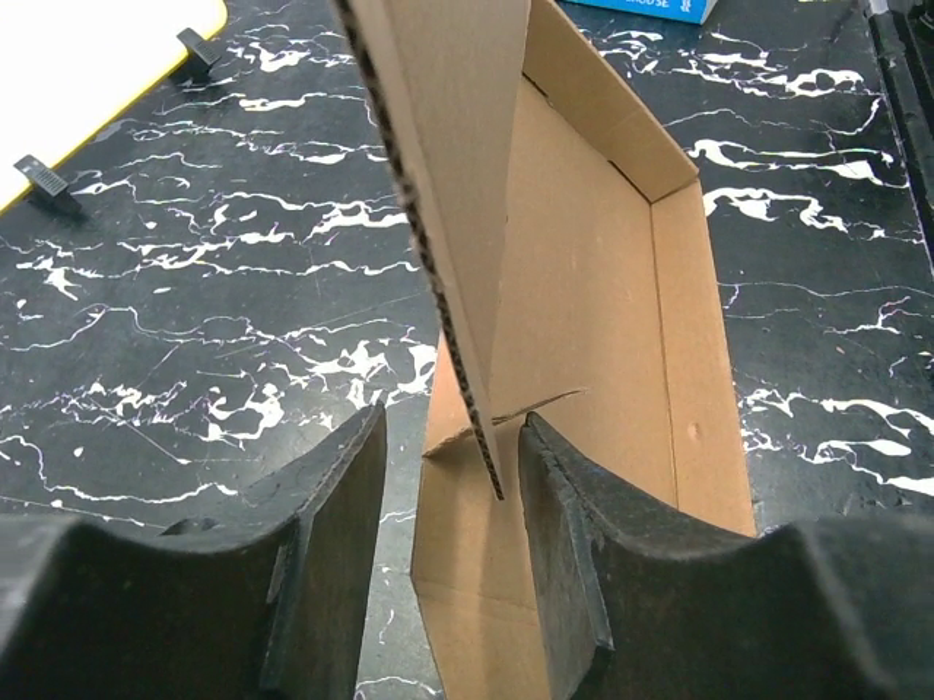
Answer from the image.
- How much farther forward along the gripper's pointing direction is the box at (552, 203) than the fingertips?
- About 10.5 cm.
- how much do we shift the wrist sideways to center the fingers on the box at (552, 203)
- About 3.8 cm to the right.
